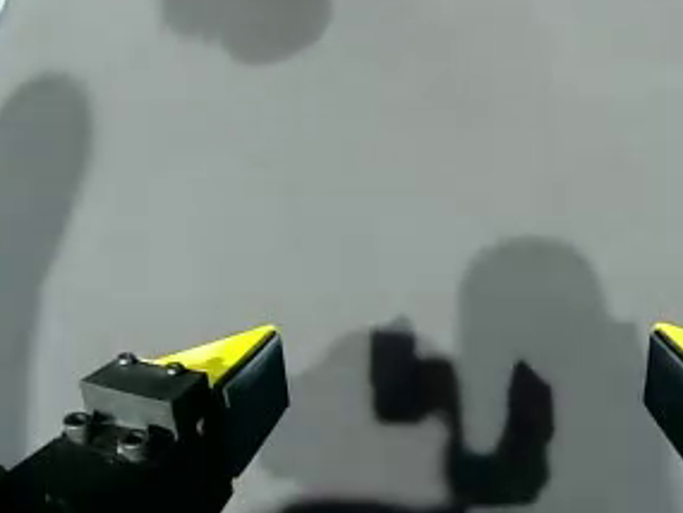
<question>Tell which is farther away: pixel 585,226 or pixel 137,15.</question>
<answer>Pixel 137,15.</answer>
